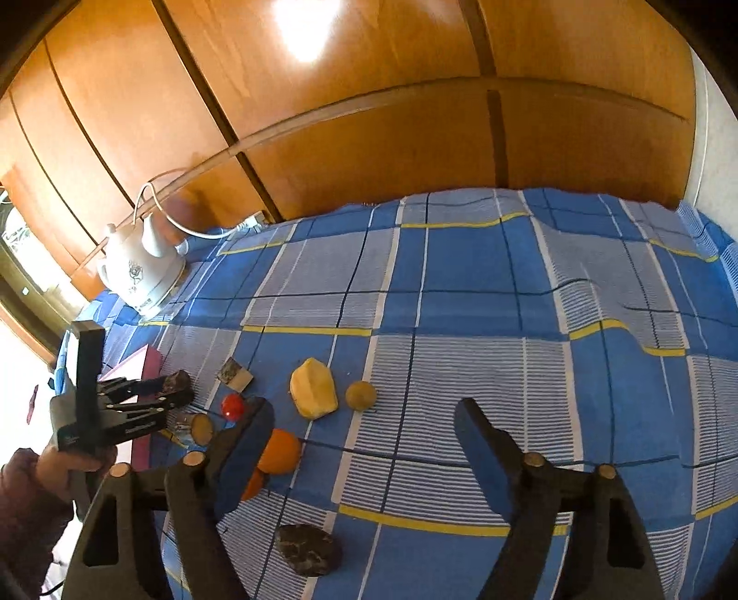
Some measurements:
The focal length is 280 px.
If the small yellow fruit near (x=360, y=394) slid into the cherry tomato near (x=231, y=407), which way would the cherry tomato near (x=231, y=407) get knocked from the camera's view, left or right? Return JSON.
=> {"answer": "left"}
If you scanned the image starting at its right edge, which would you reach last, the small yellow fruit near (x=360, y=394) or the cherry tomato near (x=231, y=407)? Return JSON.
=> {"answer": "the cherry tomato"}
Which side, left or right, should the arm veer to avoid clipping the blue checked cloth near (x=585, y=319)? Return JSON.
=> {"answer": "left"}
